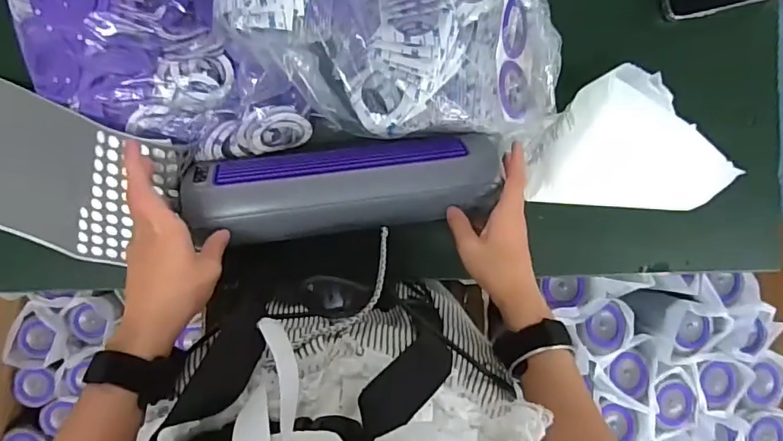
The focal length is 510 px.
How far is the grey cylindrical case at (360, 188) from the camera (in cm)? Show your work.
Opposite edges: (179, 208), (501, 168)
Physical span: about 33.0 cm
Apparent span = sqrt((501 - 179)^2 + (208 - 168)^2) = 324 px
Distance from the camera = focal length * physical span / apparent span = 510 * 33.0 / 324 = 51.9 cm
